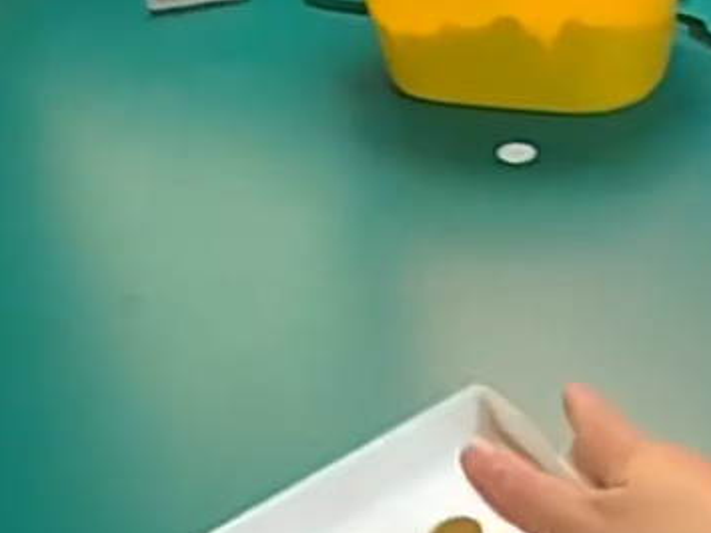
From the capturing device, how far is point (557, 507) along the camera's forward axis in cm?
41.4

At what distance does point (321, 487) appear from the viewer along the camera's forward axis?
1.654ft

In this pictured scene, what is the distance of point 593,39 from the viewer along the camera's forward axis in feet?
2.61

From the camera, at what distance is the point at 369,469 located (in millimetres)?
505

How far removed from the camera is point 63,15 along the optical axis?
1.42 meters

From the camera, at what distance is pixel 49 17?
142.4 centimetres

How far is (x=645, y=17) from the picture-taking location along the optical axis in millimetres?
810
